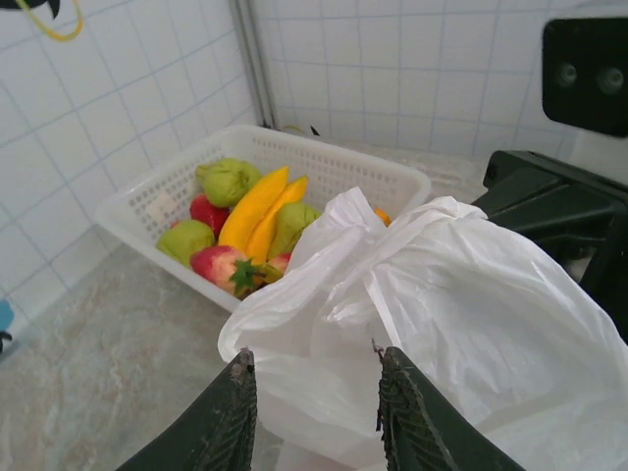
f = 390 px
The red fruit located at <223, 265> — real length?

6.6 cm or so.

Estimate how far from the lens the bag is.

Depth: 11.8 cm.

Determine whether the red fruit located at <223, 265> is wider than 7 cm.

nope

Need the farther of the red fruit located at <223, 265> and the basket from the camera.

The basket is deeper.

